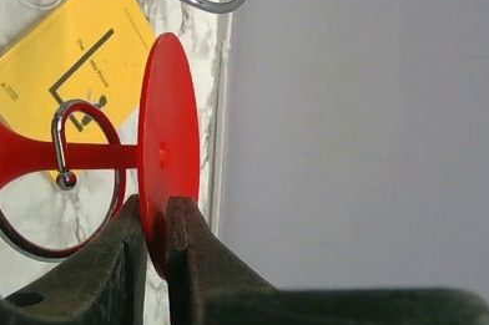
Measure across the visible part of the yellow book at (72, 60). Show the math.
Physical size ~ 14.4 cm
Endpoints: (41, 23), (122, 120)
Size in pixels = sqrt((122 - 41)**2 + (120 - 23)**2) = 126 px
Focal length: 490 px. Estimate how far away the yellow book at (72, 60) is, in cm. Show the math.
Depth = focal length * physical size / size in pixels = 490 * 14.4 / 126 = 56.0 cm
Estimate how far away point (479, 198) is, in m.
0.53
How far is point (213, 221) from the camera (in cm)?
74.9
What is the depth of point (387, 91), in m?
0.60
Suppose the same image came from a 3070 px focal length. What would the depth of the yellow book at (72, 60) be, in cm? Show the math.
Depth = focal length * physical size / size in pixels = 3070 * 14.4 / 126 = 350.9 cm
